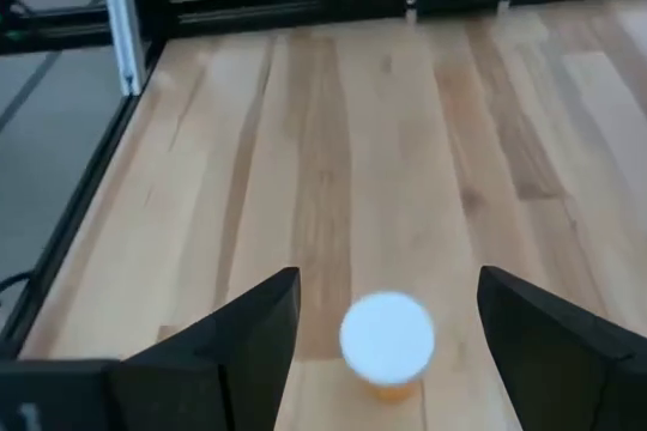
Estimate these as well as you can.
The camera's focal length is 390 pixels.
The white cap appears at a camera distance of 19 centimetres.
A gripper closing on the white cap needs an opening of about 4 centimetres.
